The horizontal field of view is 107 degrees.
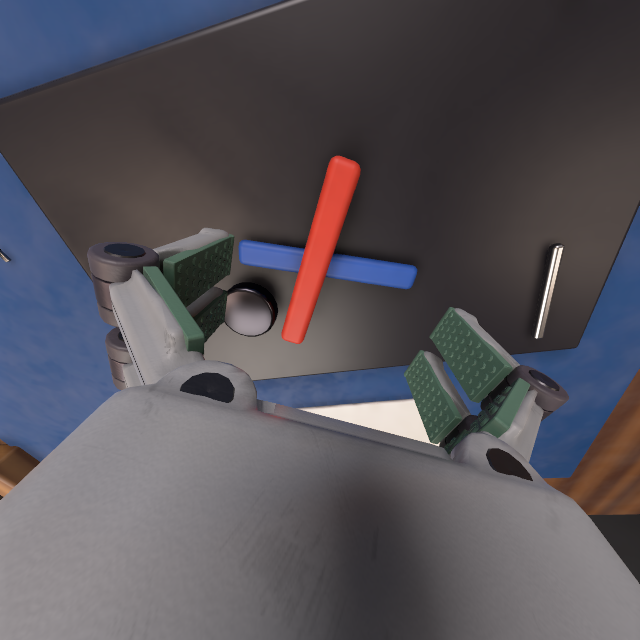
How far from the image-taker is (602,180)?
162 mm

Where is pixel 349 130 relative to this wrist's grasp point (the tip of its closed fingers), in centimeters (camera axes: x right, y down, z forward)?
(1.4, -12.3, 2.8)

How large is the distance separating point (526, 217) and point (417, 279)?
3.40 inches

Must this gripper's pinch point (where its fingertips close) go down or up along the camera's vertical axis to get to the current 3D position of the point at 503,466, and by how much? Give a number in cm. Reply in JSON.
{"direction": "down", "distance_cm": 3.0}

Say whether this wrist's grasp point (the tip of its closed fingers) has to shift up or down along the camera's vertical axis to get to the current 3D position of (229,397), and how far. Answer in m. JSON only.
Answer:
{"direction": "down", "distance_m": 0.016}

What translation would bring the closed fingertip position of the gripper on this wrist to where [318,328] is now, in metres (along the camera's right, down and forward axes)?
(-0.008, 0.012, 0.109)

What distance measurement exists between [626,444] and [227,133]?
1.960ft

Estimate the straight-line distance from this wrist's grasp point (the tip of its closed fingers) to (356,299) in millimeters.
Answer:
95

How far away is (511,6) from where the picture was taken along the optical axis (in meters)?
0.126

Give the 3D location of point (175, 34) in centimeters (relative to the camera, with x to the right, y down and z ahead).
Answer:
(-9.0, -17.7, 14.6)

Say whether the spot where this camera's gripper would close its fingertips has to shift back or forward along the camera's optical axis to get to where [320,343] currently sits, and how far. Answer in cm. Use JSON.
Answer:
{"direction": "forward", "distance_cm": 11.8}

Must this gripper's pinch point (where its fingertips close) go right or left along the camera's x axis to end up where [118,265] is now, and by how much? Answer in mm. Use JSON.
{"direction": "left", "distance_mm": 58}

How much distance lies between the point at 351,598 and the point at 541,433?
1.412ft

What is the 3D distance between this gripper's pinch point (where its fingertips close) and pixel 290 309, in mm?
79

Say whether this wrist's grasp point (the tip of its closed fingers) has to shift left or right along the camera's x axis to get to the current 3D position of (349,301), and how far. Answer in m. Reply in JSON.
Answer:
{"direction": "right", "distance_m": 0.022}

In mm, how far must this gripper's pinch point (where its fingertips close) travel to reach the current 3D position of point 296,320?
80

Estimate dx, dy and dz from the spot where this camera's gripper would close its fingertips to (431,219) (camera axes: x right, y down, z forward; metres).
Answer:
(0.080, -0.074, 0.052)

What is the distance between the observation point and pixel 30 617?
17 millimetres

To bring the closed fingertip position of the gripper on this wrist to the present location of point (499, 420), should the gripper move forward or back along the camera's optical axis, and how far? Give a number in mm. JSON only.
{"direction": "back", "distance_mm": 72}

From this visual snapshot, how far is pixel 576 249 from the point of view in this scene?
186 millimetres
